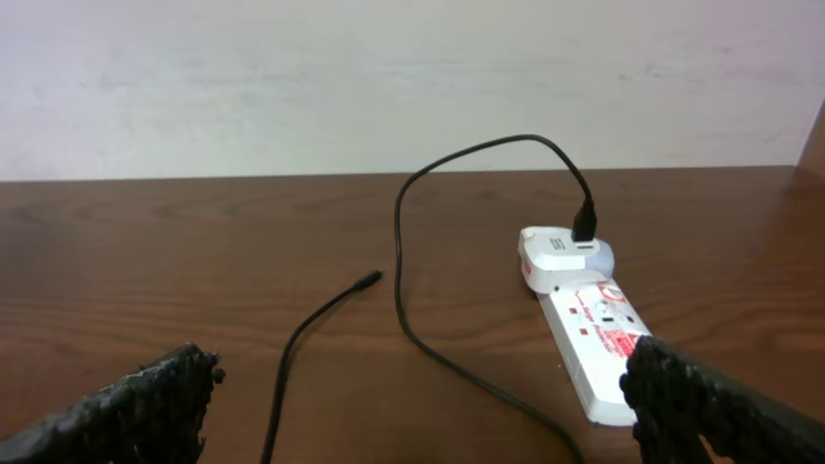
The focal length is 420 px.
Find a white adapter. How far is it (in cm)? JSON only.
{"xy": [597, 328], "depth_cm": 30.6}
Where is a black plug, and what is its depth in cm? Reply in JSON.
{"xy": [585, 217], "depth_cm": 33.5}
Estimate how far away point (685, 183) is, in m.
0.564
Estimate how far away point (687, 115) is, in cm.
58.2
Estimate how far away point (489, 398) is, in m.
0.285
